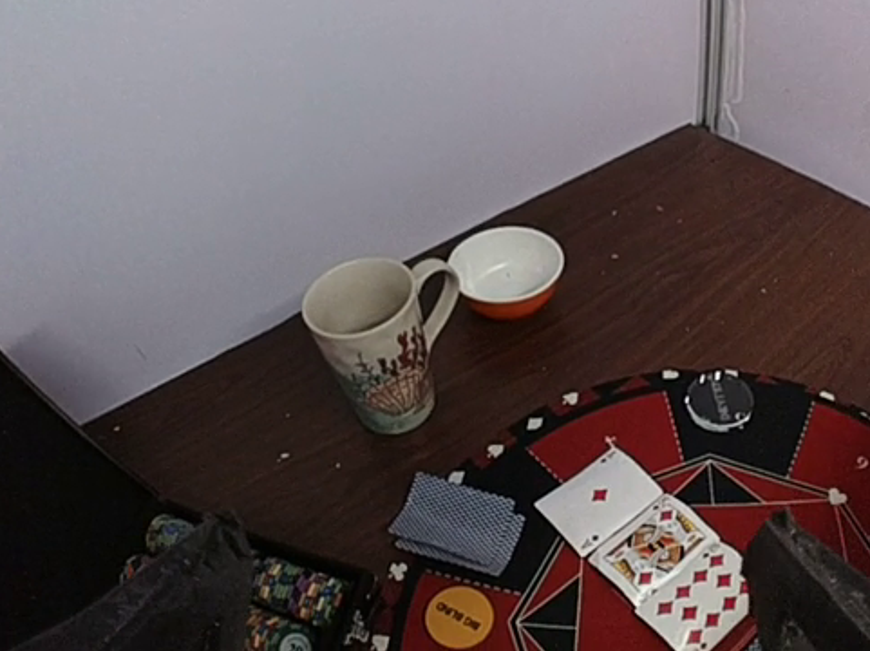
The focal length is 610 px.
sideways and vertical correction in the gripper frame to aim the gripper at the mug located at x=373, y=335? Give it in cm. It's 9.3 cm to the left and 15.3 cm down in the gripper's frame.
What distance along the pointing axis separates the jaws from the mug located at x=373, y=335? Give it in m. The mug located at x=373, y=335: 0.303 m.
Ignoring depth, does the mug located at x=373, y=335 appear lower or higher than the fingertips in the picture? The mug located at x=373, y=335 is higher in the picture.
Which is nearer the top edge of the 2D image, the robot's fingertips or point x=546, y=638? The robot's fingertips are closer to the top edge than point x=546, y=638.
